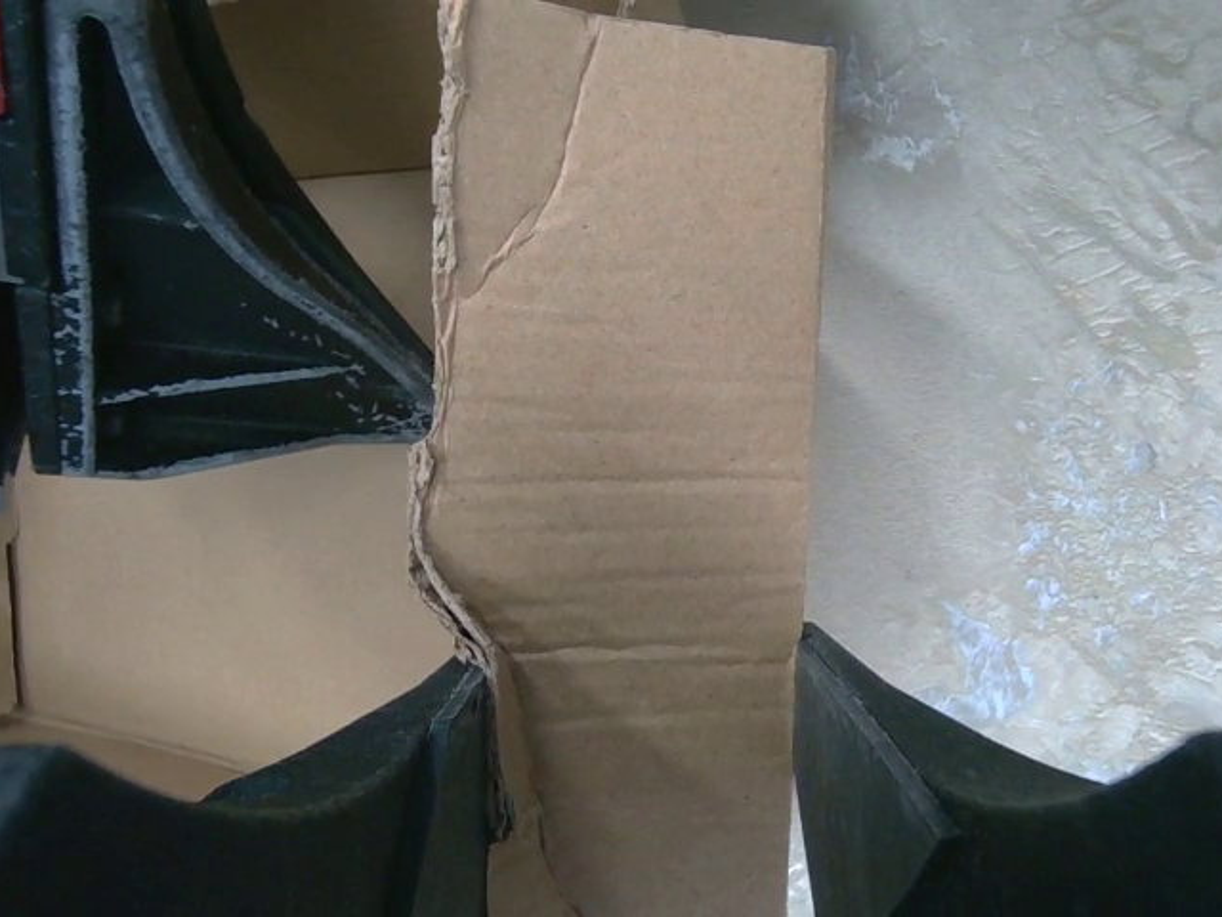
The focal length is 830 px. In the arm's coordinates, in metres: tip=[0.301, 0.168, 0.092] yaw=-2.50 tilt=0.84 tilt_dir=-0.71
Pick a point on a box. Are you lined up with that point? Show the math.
Box: pixel (170, 625)
Spot straight below the gripper: (655, 616)
Error right in the image ~ -0.182 m
Error up in the image ~ -0.025 m
Image right, in the arm's axes = (cos(yaw), sin(yaw)) = (cos(-2.50), sin(-2.50)) = (-0.801, -0.598)
Image up, in the arm's axes = (-sin(yaw), cos(yaw)) = (0.598, -0.801)
Move = error right * image right + error up * image up = -0.182 * (-0.801, -0.598) + (-0.025) * (0.598, -0.801) = (0.131, 0.129) m
New position = tip + move = (0.301, 0.168) + (0.131, 0.129) = (0.432, 0.297) m
Length of the move = sqrt(0.131**2 + 0.129**2) = 0.184 m
Lined up (within 0.02 m)? 0.184 >= 0.02, so no
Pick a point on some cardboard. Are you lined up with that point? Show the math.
Cardboard: pixel (631, 180)
Spot straight below the gripper: (655, 616)
Error right in the image ~ 0.004 m
Error up in the image ~ 0.068 m
Image right, in the arm's axes = (cos(yaw), sin(yaw)) = (cos(-2.50), sin(-2.50)) = (-0.801, -0.598)
Image up, in the arm's axes = (-sin(yaw), cos(yaw)) = (0.598, -0.801)
Move = error right * image right + error up * image up = 0.004 * (-0.801, -0.598) + 0.068 * (0.598, -0.801) = (0.037, -0.057) m
New position = tip + move = (0.301, 0.168) + (0.037, -0.057) = (0.338, 0.111) m
Length of the move = sqrt(0.037**2 + (-0.057)**2) = 0.068 m
Lined up (within 0.02 m)? 0.068 >= 0.02, so no
